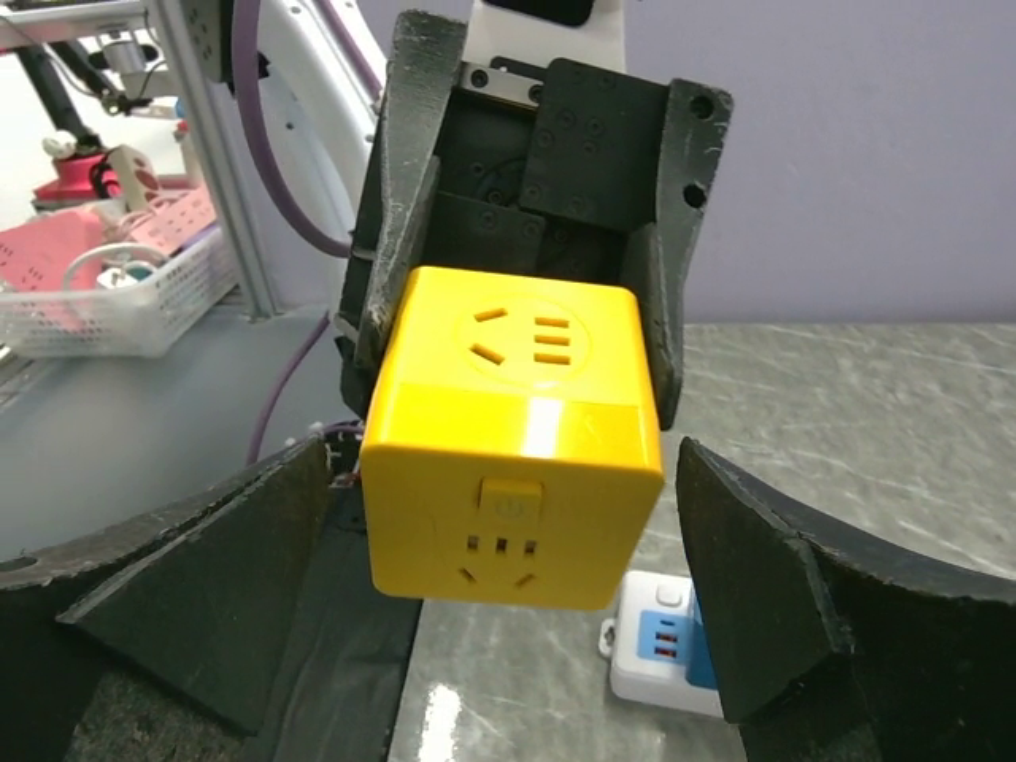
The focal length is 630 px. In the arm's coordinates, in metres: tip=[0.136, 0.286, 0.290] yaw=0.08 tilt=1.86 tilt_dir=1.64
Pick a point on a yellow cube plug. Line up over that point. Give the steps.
Yellow cube plug: pixel (513, 469)
Where the gripper would land: (497, 454)
Offset right in the picture ≈ 0.005 m
Offset up in the picture ≈ -0.025 m
Picture right, in the arm's axes = (cos(yaw), sin(yaw)) = (cos(0.08), sin(0.08)) = (0.997, 0.080)
Picture up, in the arm's axes = (-sin(yaw), cos(yaw)) = (-0.080, 0.997)
Move = offset right · picture right + offset up · picture up = 0.005 · (0.997, 0.080) + (-0.025) · (-0.080, 0.997) = (0.007, -0.025) m
Goal = tip + move = (0.136, 0.286) + (0.007, -0.025) = (0.143, 0.261) m
Length of the move = √(0.007² + (-0.025)²) = 0.026 m
Lined up already (within 0.02 m)? 0.026 ≥ 0.02, so no
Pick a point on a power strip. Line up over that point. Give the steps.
Power strip: pixel (654, 643)
Where the gripper would land: (497, 454)
Offset right in the picture ≈ 0.075 m
Offset up in the picture ≈ 0.113 m (as if seen from straight overhead; perspective puts the point's pixel below the landing spot)
Picture right, in the arm's axes = (cos(yaw), sin(yaw)) = (cos(0.08), sin(0.08)) = (0.997, 0.080)
Picture up, in the arm's axes = (-sin(yaw), cos(yaw)) = (-0.080, 0.997)
Move = offset right · picture right + offset up · picture up = 0.075 · (0.997, 0.080) + 0.113 · (-0.080, 0.997) = (0.066, 0.119) m
Goal = tip + move = (0.136, 0.286) + (0.066, 0.119) = (0.202, 0.405) m
Length of the move = √(0.066² + 0.119²) = 0.136 m
Lined up already (within 0.02 m)? 0.136 ≥ 0.02, so no
